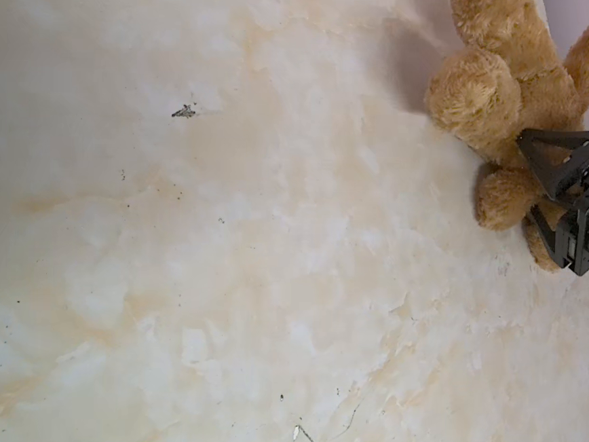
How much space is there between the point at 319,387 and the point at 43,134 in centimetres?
19.1

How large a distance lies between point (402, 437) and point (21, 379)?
0.751 ft

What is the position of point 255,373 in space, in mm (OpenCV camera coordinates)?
(-20, 79, 257)

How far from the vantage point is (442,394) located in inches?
13.46

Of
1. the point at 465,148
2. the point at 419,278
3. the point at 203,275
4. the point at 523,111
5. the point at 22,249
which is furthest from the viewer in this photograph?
the point at 465,148

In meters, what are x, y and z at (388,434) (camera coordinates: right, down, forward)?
(0.065, 0.135, 0.303)

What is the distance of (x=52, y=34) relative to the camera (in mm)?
233

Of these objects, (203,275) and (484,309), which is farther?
(484,309)

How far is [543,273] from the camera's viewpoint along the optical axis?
1.550 feet

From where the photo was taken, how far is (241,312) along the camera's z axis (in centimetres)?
26.0

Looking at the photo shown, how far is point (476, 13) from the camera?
351mm

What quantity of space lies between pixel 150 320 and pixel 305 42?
0.20m

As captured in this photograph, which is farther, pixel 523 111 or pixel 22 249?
pixel 523 111

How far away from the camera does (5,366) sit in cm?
19.8

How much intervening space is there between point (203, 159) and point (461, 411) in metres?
0.27

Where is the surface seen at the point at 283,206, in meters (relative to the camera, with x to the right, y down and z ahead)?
(-0.004, -0.009, 0.290)

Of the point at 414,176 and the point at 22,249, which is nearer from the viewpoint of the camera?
the point at 22,249

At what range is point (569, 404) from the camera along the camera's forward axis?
456 mm

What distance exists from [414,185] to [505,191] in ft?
0.35

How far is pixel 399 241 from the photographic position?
1.132 ft

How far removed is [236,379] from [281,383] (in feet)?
0.10

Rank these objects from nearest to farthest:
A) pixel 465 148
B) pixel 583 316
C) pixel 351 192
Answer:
pixel 351 192, pixel 465 148, pixel 583 316

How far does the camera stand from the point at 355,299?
1.009 feet
